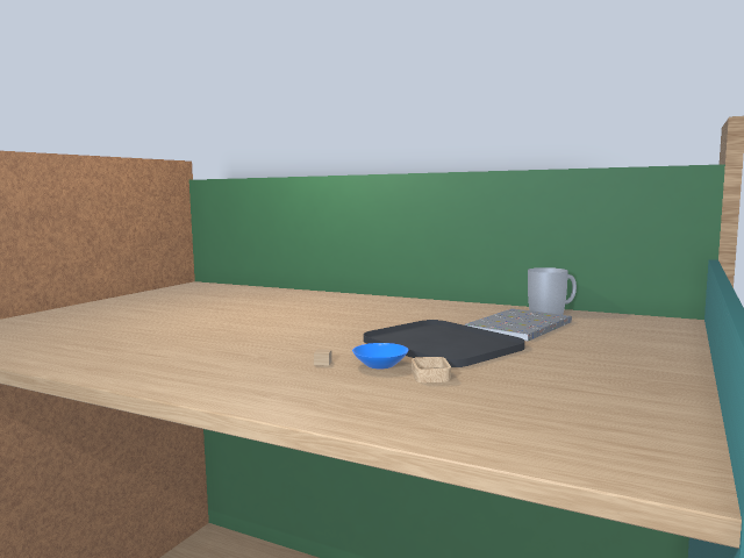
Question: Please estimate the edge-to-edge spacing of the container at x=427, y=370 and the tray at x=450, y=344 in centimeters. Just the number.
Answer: 1.6

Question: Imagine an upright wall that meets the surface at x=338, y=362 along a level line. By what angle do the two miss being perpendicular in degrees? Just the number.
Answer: 0

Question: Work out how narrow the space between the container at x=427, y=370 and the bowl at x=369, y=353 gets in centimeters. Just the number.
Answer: 1.7

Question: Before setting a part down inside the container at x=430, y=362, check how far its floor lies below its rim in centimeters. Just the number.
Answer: 1.9

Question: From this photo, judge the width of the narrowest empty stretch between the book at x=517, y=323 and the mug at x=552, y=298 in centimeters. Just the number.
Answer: 1.3

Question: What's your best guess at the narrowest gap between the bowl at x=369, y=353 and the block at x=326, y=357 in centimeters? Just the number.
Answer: 4.4

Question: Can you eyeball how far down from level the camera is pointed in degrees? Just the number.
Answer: 8

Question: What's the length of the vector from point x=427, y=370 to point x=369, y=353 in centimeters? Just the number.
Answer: 16.7

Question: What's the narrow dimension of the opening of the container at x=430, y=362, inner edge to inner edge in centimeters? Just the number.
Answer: 5.2

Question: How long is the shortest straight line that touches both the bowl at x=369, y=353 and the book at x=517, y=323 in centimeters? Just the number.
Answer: 27.2

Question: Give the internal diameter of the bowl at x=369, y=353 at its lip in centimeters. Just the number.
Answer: 9.9

